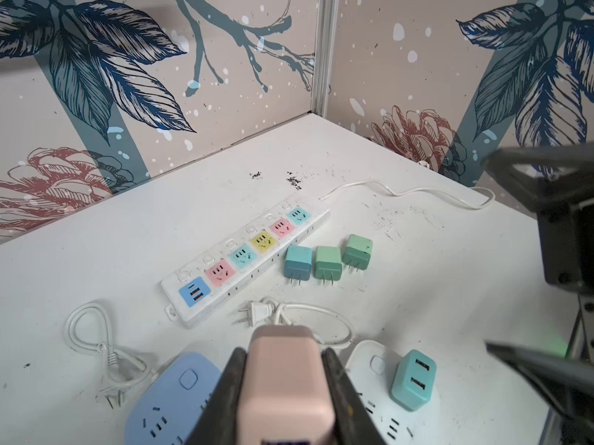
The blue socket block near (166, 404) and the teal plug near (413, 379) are 0.25 m apart.
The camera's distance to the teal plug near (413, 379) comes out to 0.25 m.
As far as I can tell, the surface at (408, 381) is 0.25 m from the camera.
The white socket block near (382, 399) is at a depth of 0.28 m.
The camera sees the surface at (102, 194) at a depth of 0.53 m.
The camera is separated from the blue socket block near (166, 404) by 0.26 m.
